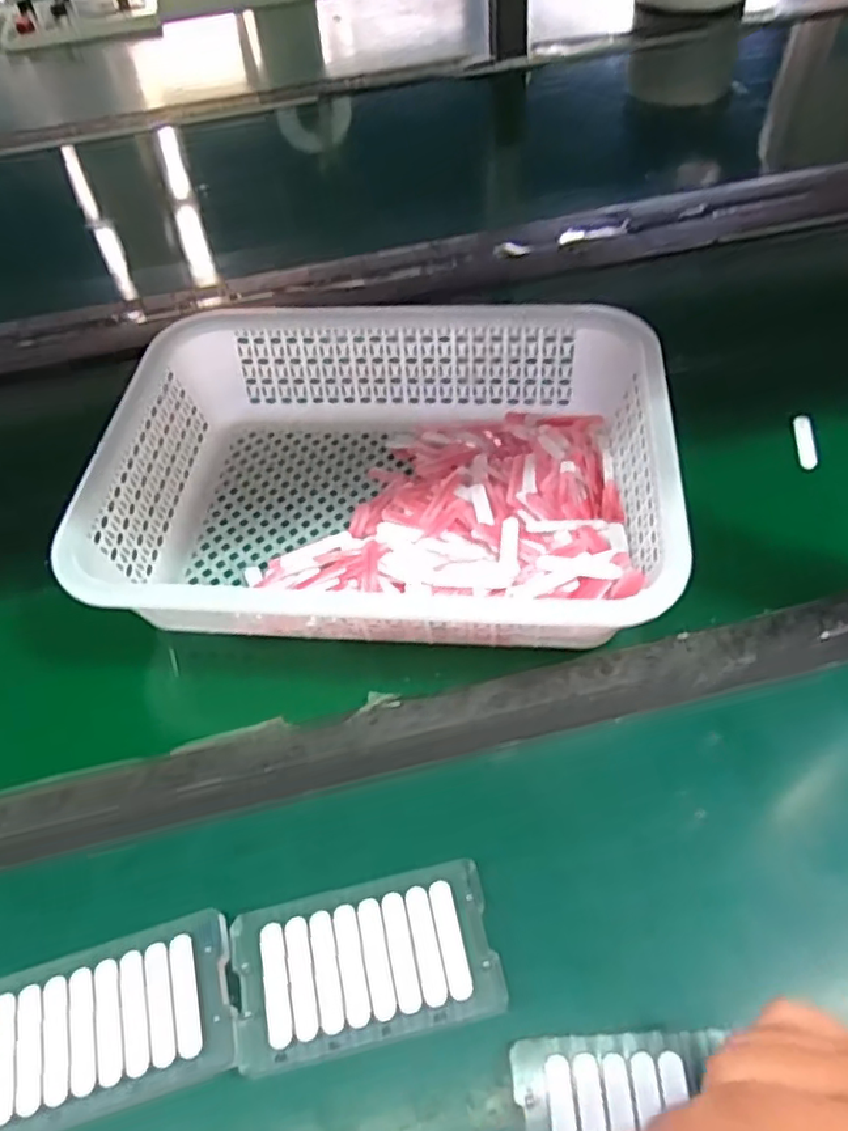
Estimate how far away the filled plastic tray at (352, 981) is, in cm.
36.5
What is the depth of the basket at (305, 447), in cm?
51.6
